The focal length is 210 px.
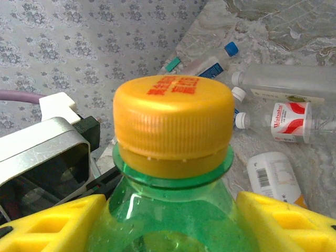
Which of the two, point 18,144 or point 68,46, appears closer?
point 18,144

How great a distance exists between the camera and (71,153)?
4.26 inches

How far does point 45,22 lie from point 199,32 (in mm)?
421

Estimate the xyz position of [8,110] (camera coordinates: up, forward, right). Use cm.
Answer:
(4.2, 54.5, -43.0)

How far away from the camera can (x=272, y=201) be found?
0.260 feet

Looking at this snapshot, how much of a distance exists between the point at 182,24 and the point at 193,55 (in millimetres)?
173

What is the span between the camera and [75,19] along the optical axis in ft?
1.743

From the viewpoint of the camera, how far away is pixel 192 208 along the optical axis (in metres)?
0.068

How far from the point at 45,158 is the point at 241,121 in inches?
14.19

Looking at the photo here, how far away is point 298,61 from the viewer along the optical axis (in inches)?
16.15

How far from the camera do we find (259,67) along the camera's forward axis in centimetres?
40.3

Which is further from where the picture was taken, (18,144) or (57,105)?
(57,105)

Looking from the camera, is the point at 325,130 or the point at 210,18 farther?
the point at 210,18

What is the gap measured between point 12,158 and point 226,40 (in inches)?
22.65

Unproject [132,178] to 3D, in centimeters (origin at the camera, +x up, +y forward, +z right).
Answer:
(-1.7, 6.7, -1.2)

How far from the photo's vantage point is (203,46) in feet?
1.974

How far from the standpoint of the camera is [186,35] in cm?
66.9
